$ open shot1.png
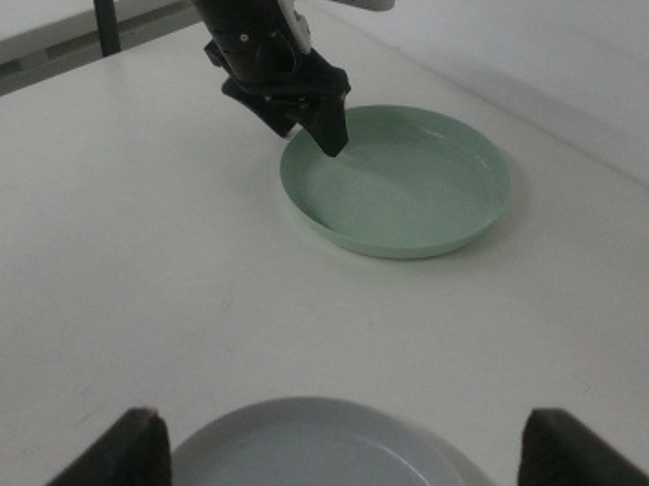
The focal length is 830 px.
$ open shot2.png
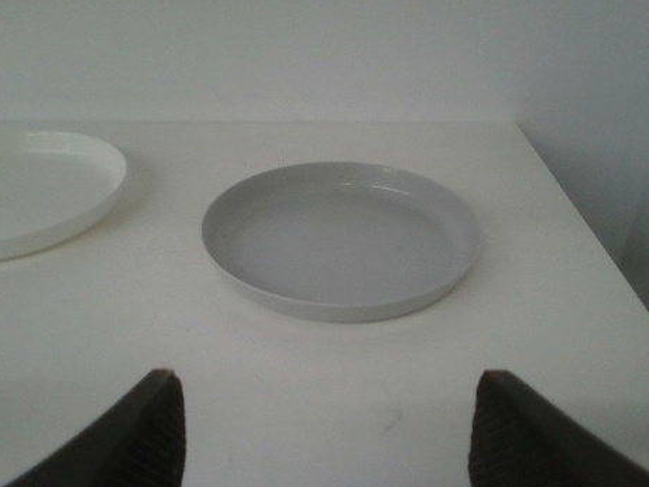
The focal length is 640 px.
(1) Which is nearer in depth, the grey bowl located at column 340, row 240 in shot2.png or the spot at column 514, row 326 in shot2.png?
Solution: the spot at column 514, row 326 in shot2.png
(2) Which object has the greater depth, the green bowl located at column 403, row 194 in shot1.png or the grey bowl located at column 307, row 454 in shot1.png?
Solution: the green bowl
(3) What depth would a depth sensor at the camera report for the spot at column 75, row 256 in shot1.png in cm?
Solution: 60.1 cm
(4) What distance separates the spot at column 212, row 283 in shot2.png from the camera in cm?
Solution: 40.5 cm
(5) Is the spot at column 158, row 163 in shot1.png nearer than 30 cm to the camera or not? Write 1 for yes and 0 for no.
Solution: 0
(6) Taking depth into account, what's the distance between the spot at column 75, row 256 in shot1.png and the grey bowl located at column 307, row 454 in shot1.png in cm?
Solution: 23.9 cm
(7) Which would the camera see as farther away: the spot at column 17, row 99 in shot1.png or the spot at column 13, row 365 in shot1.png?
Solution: the spot at column 17, row 99 in shot1.png
